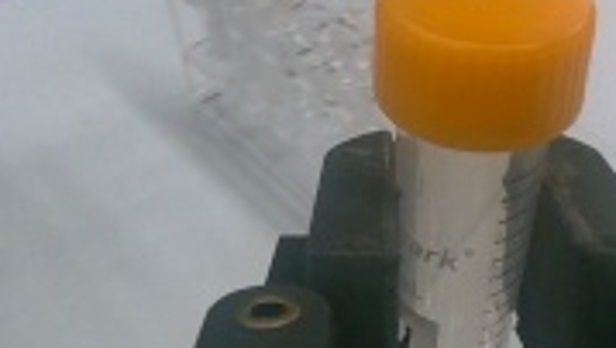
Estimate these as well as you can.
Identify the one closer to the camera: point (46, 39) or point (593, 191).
Point (593, 191) is nearer the lens.
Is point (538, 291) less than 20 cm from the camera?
Yes.
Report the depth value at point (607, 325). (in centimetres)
Point (607, 325) sits about 7.4 cm away.
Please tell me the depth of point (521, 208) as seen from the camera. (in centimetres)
I'd estimate 7.6 cm.
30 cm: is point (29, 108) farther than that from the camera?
Yes.
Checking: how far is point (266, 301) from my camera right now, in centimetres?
I'd say 7.4 cm.
